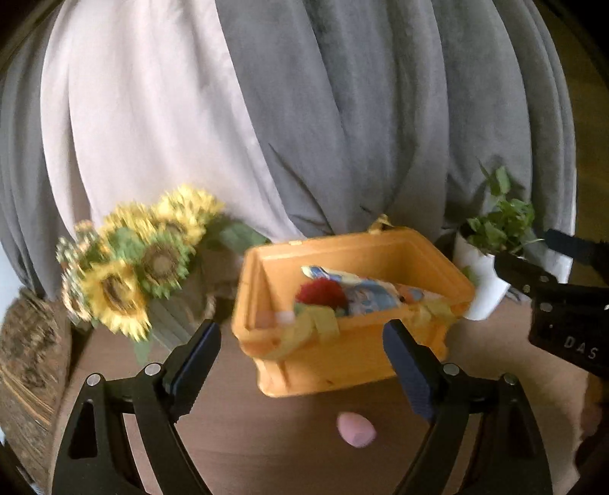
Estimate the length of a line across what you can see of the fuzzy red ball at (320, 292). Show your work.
True size ~ 6.6 cm
Opposite edges: (300, 288), (346, 297)
Size in the image = sqrt((346 - 300)**2 + (297 - 288)**2) = 47 px
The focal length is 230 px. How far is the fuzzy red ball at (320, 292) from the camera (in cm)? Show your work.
Depth = focal length * true size / size in the image = 230 * 6.6 / 47 = 32.3 cm
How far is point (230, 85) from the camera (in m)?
0.314
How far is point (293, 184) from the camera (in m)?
0.428
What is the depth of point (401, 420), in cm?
23.3
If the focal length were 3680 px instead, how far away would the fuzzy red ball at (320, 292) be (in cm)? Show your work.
Depth = focal length * true size / size in the image = 3680 * 6.6 / 47 = 516.8 cm
